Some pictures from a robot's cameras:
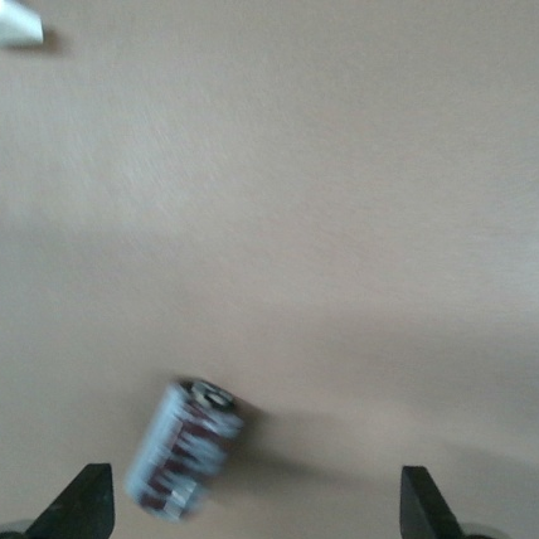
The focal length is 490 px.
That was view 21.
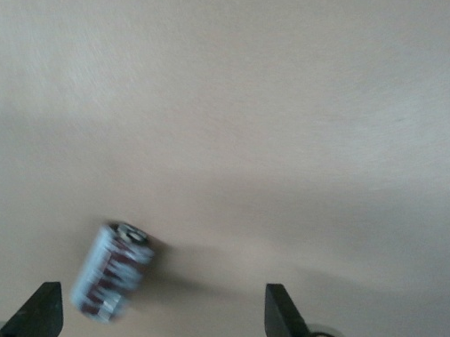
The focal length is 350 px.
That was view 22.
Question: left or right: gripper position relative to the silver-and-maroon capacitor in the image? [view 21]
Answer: Right

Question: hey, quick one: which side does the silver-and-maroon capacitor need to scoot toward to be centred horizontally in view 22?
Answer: Right

